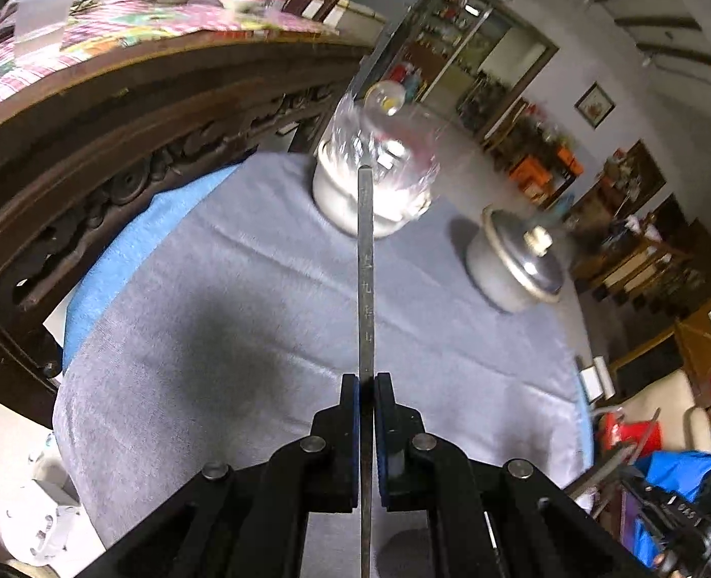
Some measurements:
Q: distance the thin flat metal utensil located at (366, 279) and the point at (206, 442)
(Unit: mm)
A: ~223mm
Q: Tell me the distance between the camera and the grey tablecloth located at (199, 360). (Unit: mm)
A: ~267mm
Q: Depth-wise, which is further back, the thin flat metal utensil located at (366, 279) or the lidded metal pot located at (514, 268)?
A: the lidded metal pot
Q: Check if the point at (206, 442) is closer to camera than the point at (624, 238). Return a boolean.
A: true
Q: The point at (301, 390) and the point at (417, 267): which is further from the camera?
A: the point at (417, 267)
